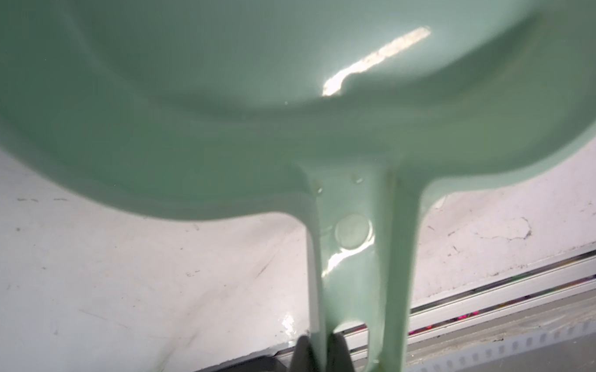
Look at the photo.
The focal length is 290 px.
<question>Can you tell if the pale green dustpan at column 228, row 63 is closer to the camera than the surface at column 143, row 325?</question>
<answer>Yes.</answer>
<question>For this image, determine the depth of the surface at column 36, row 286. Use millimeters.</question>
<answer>151 millimeters.</answer>
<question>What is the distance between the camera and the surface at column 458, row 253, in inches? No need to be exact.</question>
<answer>6 inches.</answer>
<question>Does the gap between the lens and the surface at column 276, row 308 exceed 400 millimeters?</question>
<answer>No.</answer>
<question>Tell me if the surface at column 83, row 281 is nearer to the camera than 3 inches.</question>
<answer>No.</answer>
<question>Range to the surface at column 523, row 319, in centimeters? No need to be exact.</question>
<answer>20 centimeters.</answer>
